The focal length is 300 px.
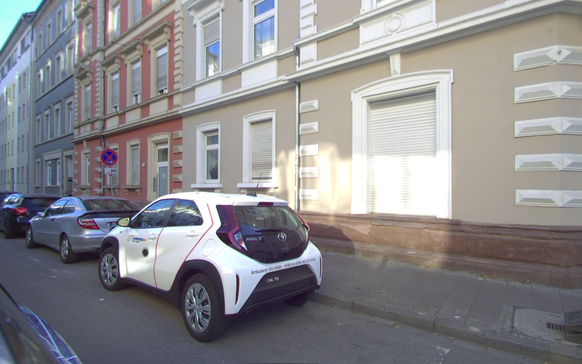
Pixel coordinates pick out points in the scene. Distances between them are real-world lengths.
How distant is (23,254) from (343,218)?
7635mm

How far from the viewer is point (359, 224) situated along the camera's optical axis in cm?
646

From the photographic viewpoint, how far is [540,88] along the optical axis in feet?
15.3

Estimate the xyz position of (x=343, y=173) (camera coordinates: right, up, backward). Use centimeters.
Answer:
(128, 15, -681)

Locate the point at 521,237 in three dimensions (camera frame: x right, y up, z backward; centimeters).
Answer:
(368, -86, -473)

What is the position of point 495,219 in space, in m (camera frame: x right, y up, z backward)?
(3.47, -0.62, -5.02)

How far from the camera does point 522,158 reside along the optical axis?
4824mm

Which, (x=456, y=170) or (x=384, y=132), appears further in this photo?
(x=384, y=132)

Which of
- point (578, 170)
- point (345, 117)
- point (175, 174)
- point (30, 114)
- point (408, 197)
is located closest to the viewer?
point (578, 170)

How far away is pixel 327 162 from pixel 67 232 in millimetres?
5734

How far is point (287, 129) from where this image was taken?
26.7 feet

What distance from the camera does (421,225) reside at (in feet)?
18.7

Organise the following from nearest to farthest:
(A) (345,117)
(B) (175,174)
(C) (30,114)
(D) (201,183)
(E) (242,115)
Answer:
(A) (345,117)
(E) (242,115)
(D) (201,183)
(B) (175,174)
(C) (30,114)

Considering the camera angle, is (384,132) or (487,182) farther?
(384,132)

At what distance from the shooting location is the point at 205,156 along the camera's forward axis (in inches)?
422

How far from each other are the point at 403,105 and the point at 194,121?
7.34 meters

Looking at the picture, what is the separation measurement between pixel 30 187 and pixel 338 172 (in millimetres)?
28603

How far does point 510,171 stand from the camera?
493 cm

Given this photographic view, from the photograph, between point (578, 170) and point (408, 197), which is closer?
point (578, 170)

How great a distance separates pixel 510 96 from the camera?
4.94m

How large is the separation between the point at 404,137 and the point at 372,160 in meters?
0.80

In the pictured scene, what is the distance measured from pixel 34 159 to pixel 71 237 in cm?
2530

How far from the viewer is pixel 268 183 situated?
8.30 meters
